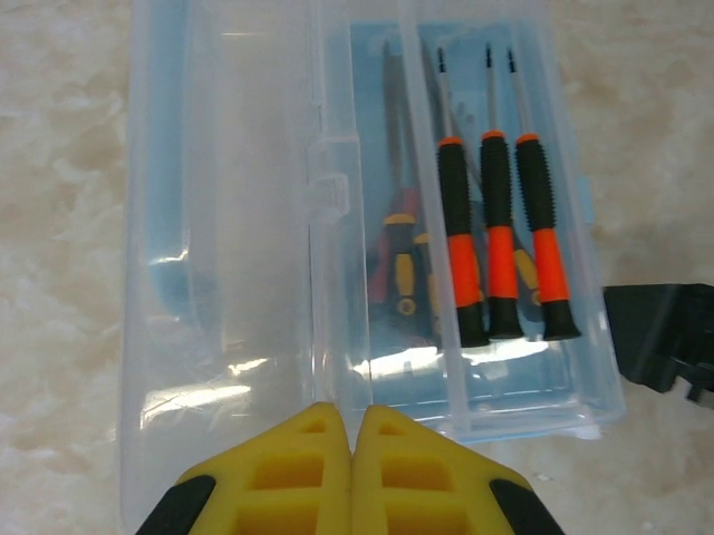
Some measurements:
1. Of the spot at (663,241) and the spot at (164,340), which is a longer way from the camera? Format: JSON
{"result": "spot at (663,241)"}
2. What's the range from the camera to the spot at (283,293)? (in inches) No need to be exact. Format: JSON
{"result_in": 12}
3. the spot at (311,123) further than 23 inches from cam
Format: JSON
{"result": false}
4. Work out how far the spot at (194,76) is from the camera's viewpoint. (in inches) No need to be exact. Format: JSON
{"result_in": 13}
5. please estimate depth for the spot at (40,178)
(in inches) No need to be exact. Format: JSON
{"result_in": 12}
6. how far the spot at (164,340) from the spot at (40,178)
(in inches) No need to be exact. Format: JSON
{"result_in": 6}
